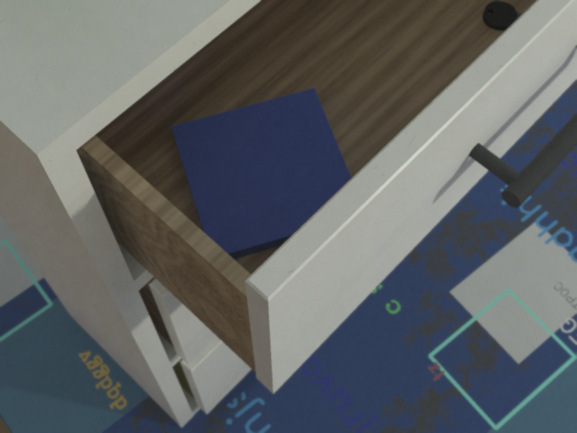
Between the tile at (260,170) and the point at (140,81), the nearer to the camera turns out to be the point at (140,81).
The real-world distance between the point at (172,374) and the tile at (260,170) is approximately 21.5 centimeters.
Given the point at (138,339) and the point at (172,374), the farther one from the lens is the point at (172,374).
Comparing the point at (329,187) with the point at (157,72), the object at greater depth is the point at (329,187).
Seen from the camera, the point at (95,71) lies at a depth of 32.5 centimeters.
